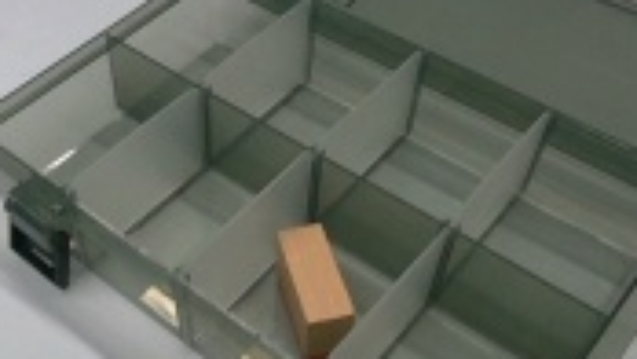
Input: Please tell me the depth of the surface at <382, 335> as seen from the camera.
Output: 23.6 centimeters
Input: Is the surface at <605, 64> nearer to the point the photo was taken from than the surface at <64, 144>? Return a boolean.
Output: false
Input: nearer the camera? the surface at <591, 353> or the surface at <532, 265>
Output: the surface at <591, 353>
